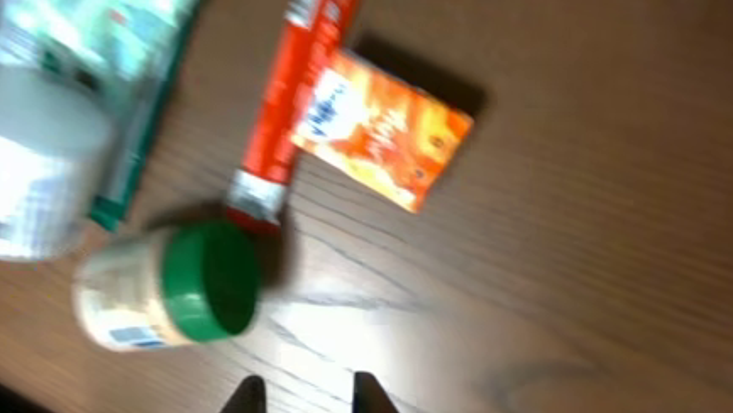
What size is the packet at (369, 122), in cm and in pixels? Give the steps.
Physical size ≈ 7.2 cm
Edges: (316, 91), (444, 166)
Apparent size = √((444 - 316)² + (166 - 91)²) = 148 px
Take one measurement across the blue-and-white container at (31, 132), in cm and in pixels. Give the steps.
Physical size ≈ 11.0 cm
Edges: (28, 260), (31, 70)
Apparent size = √((31 - 28)² + (260 - 70)²) = 190 px
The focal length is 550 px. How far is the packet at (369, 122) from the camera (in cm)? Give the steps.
Distance = focal length · physical size / apparent size = 550 · 7.2 / 148 = 26.8 cm
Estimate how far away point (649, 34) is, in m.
0.241
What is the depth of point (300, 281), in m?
0.321
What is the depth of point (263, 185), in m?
0.305
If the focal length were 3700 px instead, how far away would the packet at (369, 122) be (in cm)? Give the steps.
Distance = focal length · physical size / apparent size = 3700 · 7.2 / 148 = 180.0 cm
